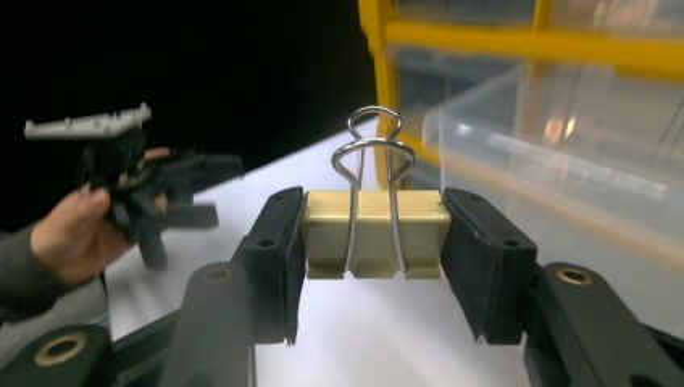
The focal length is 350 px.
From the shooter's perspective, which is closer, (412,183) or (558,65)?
(558,65)

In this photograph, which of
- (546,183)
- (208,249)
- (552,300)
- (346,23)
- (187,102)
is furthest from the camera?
(346,23)

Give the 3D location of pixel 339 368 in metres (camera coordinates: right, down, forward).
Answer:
(-0.001, 0.137, 0.273)

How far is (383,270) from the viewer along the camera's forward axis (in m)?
0.101

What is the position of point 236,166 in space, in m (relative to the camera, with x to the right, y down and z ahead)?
(-0.114, -0.029, 0.381)

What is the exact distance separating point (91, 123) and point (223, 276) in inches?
12.71

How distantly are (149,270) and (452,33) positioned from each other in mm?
391

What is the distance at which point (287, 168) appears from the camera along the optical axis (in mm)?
558

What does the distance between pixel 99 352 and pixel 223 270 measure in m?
0.023

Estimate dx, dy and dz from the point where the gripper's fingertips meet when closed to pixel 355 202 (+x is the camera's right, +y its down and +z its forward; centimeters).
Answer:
(-0.5, -0.4, -2.0)

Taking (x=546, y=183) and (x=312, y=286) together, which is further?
(x=312, y=286)

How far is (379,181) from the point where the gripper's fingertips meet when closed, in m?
0.257

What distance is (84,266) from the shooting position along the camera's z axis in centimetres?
33.9

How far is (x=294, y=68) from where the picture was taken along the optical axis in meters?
0.984

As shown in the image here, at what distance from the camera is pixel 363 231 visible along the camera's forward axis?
9.4 cm

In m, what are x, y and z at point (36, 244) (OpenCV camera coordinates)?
(-0.273, 0.046, 0.311)

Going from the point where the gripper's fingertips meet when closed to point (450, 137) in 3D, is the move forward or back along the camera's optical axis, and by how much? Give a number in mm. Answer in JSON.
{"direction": "forward", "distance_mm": 40}

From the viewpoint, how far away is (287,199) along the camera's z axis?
0.309 ft

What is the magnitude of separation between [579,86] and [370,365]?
0.774 ft

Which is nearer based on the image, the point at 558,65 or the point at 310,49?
the point at 558,65

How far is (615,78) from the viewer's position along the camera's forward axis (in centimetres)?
17.3

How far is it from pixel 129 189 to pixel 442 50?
285mm

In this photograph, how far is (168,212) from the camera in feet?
0.947

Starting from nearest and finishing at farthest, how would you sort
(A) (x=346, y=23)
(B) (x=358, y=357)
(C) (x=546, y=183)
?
1. (C) (x=546, y=183)
2. (B) (x=358, y=357)
3. (A) (x=346, y=23)

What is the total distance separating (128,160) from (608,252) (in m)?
0.363

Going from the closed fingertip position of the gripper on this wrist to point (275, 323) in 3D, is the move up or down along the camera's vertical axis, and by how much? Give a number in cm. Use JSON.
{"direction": "down", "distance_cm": 2.2}

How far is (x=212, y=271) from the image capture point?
0.222 feet
